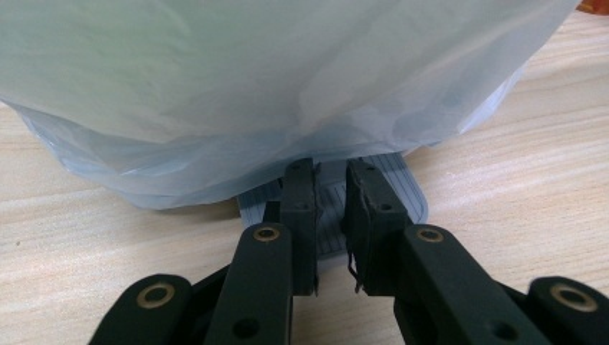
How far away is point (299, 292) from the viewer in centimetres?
8.0

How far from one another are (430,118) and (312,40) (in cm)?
5.7

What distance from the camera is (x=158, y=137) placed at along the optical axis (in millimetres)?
79

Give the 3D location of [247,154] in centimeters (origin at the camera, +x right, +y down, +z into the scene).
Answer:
(-1.9, -0.6, 10.4)

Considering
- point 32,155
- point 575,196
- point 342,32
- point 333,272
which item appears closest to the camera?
point 342,32

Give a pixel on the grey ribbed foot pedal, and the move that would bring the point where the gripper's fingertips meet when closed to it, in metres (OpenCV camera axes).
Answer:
(404, 187), offset (0.028, -0.002, 0.005)

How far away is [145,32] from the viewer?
0.058 meters

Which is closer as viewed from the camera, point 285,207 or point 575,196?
point 285,207

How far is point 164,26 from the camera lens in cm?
5.7

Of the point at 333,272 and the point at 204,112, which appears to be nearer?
the point at 204,112

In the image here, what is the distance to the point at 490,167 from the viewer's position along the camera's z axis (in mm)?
147

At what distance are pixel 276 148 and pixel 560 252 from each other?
0.122 metres

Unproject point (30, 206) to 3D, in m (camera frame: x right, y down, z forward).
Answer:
(-0.127, 0.015, 0.143)

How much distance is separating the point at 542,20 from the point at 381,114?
49 millimetres

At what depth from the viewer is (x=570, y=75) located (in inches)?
7.10

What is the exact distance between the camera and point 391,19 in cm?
6.4

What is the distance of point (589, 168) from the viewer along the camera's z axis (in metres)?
0.146

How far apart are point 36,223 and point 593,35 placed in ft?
1.088

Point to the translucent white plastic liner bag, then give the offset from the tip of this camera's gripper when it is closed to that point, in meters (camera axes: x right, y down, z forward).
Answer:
[237, 101], offset (-0.025, -0.024, -0.040)
